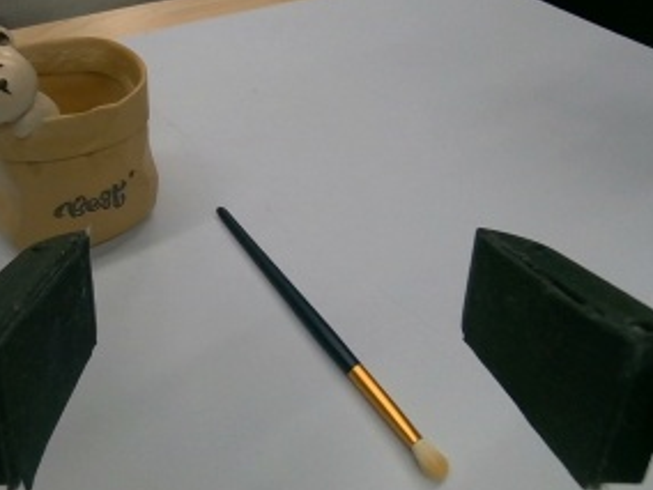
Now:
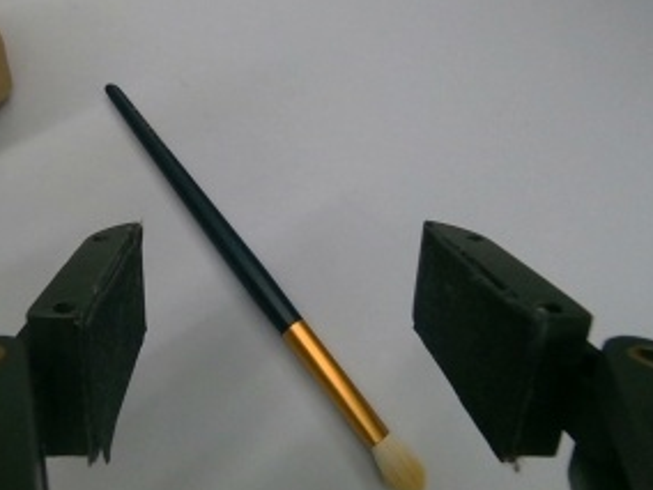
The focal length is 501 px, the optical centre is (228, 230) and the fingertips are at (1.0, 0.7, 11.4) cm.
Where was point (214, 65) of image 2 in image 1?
[288, 196]
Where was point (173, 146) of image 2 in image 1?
[262, 245]
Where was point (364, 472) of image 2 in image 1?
[407, 464]
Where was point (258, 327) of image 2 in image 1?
[330, 370]
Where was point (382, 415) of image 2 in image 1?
[417, 428]
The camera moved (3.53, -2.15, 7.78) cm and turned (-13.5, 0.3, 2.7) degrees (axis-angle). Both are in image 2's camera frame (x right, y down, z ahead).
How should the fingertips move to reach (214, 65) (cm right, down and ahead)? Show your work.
Same point in image 1: (288, 196)
Lens distortion: small
Without the rotation = (288, 196) rotated by (13.5, -0.3, -2.7) degrees = (283, 70)
Shift in x = 283 - 214 = 69 px
Pixels from centre = 283 - 228 = 55 px
Depth = (focal length * move right - pixels from centre * move ahead) / shift = (501 * 3.53 - 55 * 7.78) / 69 = (1768.53 - 427.9) / 69 = 1340.63 / 69 = 19.4 cm
Right of the camera = (x - centre x) * depth / focal length = (214 - 228) * 19.4 / 501 = -0.5 cm
Down from the camera = (y - centre y) * depth / focal length = (65 - 230) * 19.4 / 501 = -6.4 cm
From the fingertips = (right, down, depth) - fingertips = (-0.5, -6.4, 19.4) - (1.0, 0.7, 11.4) = (-1.5, -7.1, 8.0) cm
Is that point where the fingertips would close? no
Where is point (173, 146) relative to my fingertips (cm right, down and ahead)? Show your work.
Same point in image 1: (262, 245)
Lens distortion: small
Without the rotation = (262, 245) rotated by (13.5, -0.3, -2.7) degrees = (258, 124)
Shift in x = 258 - 173 = 85 px
Pixels from centre = 258 - 228 = 30 px
Depth = (focal length * move right - pixels from centre * move ahead) / shift = (501 * 3.53 - 30 * 7.78) / 85 = (1768.53 - 233.4) / 85 = 1535.13 / 85 = 18.1 cm
Right of the camera = (x - centre x) * depth / focal length = (173 - 228) * 18.1 / 501 = -2.0 cm
Down from the camera = (y - centre y) * depth / focal length = (146 - 230) * 18.1 / 501 = -3.0 cm
From the fingertips = (right, down, depth) - fingertips = (-2.0, -3.0, 18.1) - (1.0, 0.7, 11.4) = (-3.0, -3.7, 6.7) cm
Is that point where the fingertips would close? no
